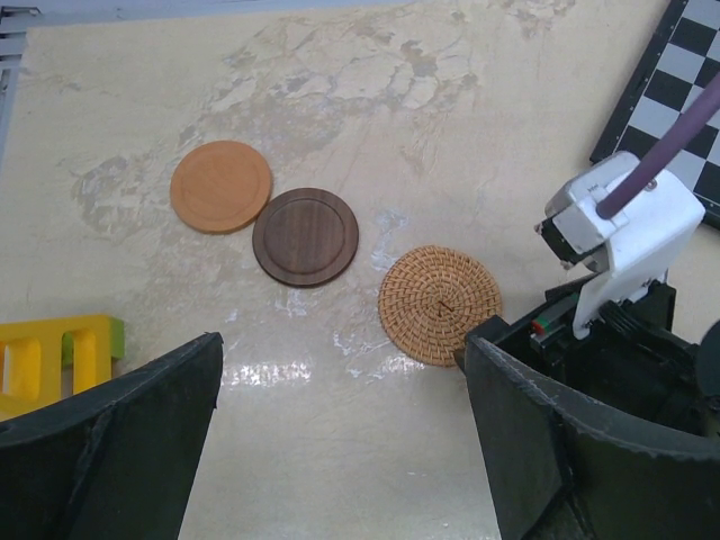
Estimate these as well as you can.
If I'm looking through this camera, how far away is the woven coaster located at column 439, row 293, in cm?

35.5 cm

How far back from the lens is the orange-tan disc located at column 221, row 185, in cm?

38.5 cm

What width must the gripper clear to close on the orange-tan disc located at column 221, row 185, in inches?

3.5 in

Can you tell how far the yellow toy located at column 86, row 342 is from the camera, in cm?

31.0 cm

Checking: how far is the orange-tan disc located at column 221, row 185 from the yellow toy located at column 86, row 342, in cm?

16.4 cm

